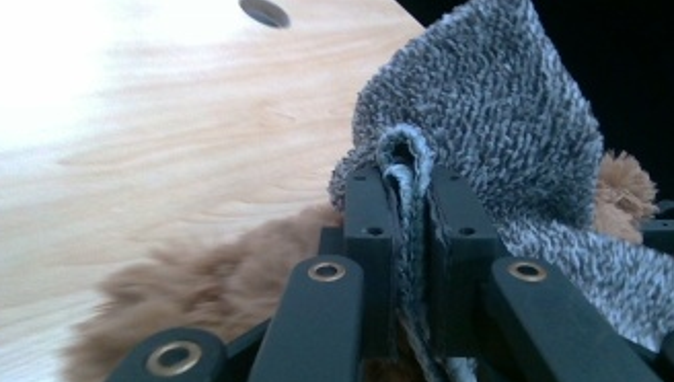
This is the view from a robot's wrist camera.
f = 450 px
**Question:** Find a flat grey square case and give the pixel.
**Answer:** The camera can't see the flat grey square case from here.

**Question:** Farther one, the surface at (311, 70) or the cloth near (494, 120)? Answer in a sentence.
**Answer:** Seen from the camera, of the surface at (311, 70) and the cloth near (494, 120) the further one is the surface at (311, 70).

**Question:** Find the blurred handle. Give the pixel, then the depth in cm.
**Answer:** No blurred handle in view, so I can't say.

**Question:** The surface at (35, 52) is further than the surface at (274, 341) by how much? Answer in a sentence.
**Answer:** The depth gap between the surface at (274, 341) and the farther surface at (35, 52) is 21.9cm.

